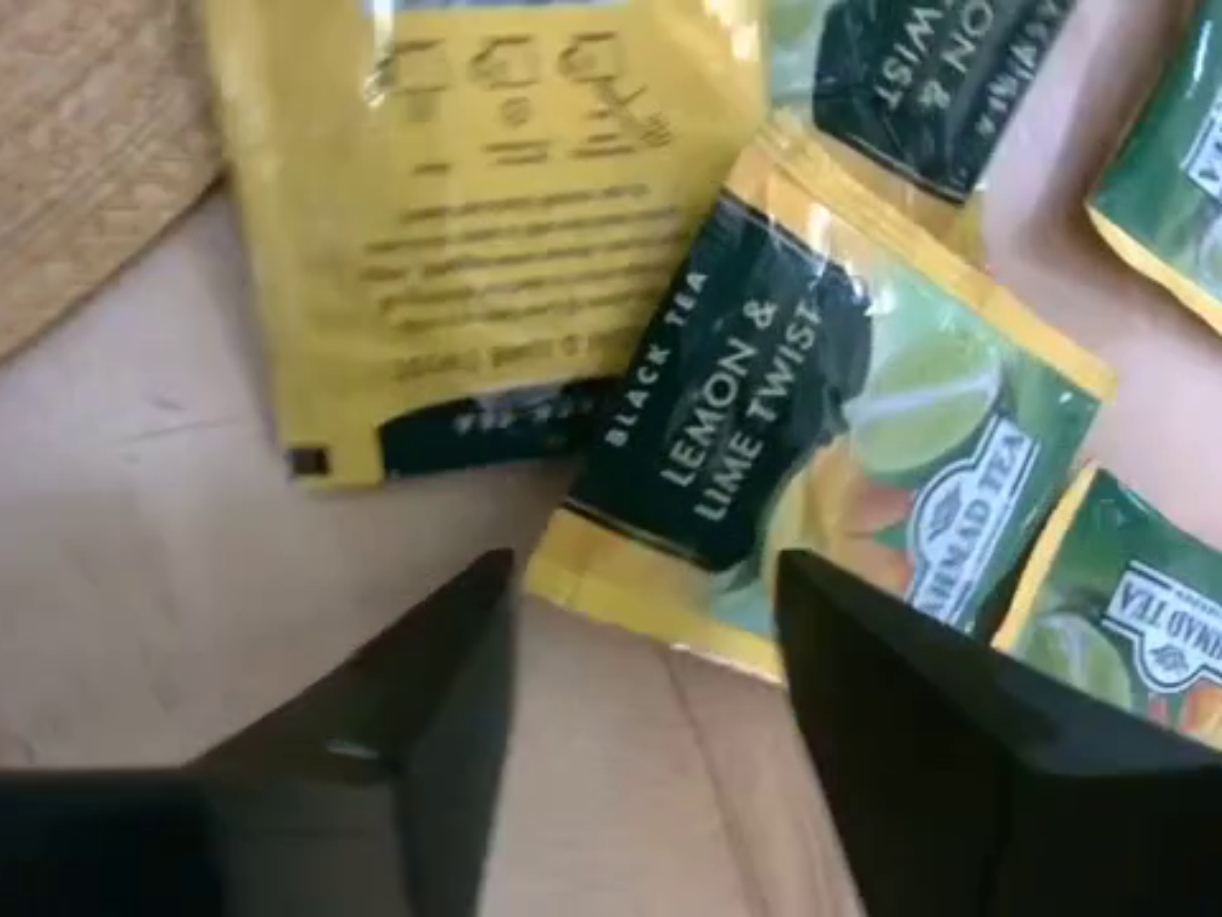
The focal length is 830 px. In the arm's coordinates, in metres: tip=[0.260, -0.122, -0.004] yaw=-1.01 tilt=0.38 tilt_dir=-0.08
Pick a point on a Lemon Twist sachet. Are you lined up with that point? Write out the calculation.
Lemon Twist sachet: at (831, 436)
Where the gripper would land: (665, 597)
Gap right in the image ≈ 0.023 m
Gap up in the image ≈ 0.021 m
Image right, in the arm's axes = (cos(yaw), sin(yaw)) = (cos(-1.01), sin(-1.01)) = (0.532, -0.847)
Image up, in the arm's axes = (-sin(yaw), cos(yaw)) = (0.847, 0.532)
Move = gap right * image right + gap up * image up = 0.023 * (0.532, -0.847) + 0.021 * (0.847, 0.532) = (0.030, -0.008) m
Goal = tip + move = (0.260, -0.122) + (0.030, -0.008) = (0.290, -0.130) m
Length of the move = sqrt(0.030^2 + (-0.008)^2) = 0.031 m
Lined up (within 0.02 m)? 0.031 >= 0.02, so no
